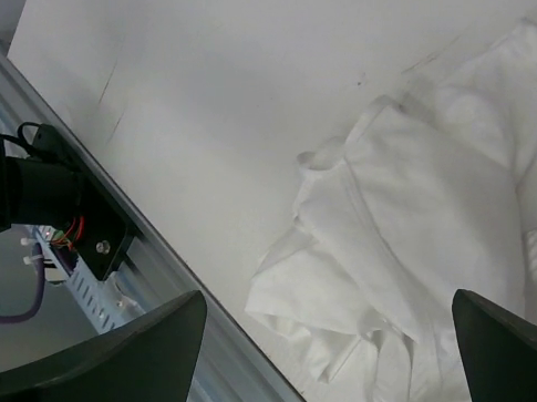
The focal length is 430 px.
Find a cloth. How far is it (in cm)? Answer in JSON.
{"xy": [414, 208], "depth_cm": 23.5}
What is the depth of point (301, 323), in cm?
30.1
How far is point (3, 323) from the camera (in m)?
0.507
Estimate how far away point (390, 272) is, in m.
0.245
